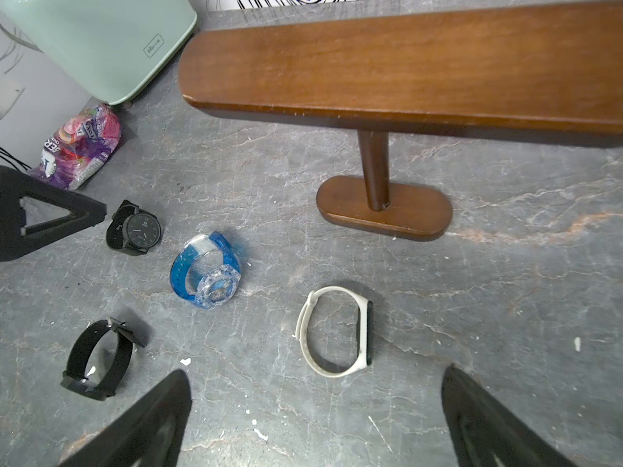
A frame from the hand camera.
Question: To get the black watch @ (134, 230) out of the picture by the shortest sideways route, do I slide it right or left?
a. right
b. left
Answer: b. left

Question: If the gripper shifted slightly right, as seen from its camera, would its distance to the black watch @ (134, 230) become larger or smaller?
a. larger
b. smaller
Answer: a. larger

